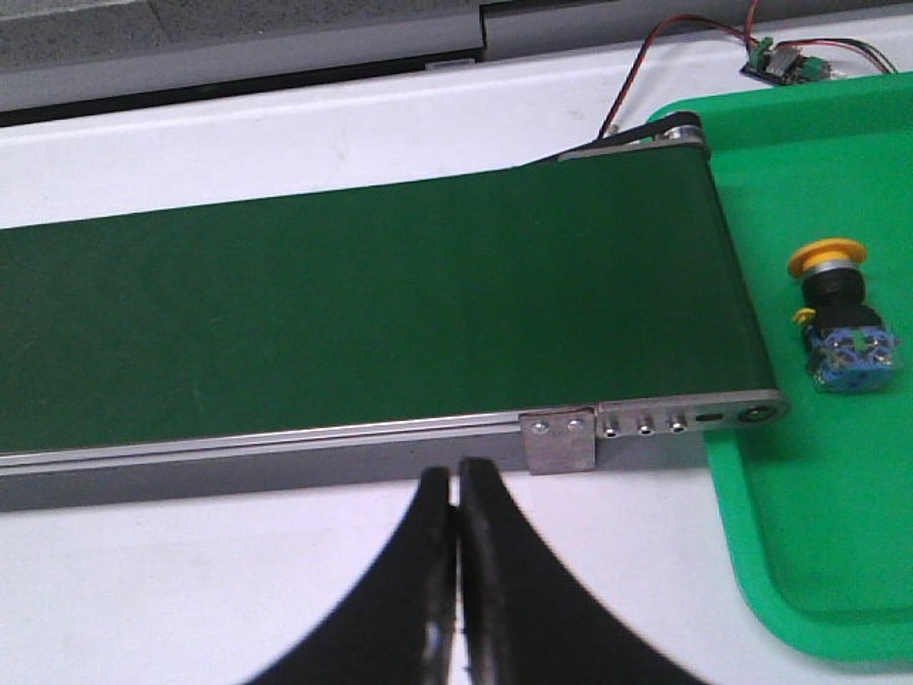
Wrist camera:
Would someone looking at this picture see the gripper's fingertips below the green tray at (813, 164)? Yes.
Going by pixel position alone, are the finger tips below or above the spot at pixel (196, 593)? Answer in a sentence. In the image, the finger tips are above the spot at pixel (196, 593).
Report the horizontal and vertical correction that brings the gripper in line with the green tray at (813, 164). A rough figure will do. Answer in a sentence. The in-plane displacement between the gripper axis and the green tray at (813, 164) amounts to 9 inches right and 0 inches up.
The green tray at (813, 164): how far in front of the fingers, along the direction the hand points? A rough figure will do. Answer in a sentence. The remaining forward travel before the fingers are even with the green tray at (813, 164) is 14 inches.
